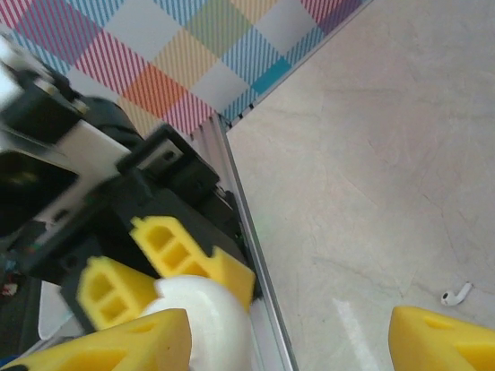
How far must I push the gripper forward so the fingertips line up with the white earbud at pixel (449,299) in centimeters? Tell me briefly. The white earbud at pixel (449,299) is 18.8 centimetres ahead.
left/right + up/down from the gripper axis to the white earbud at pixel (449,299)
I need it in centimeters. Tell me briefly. The gripper should go 15.7 centimetres right and 16.5 centimetres down.
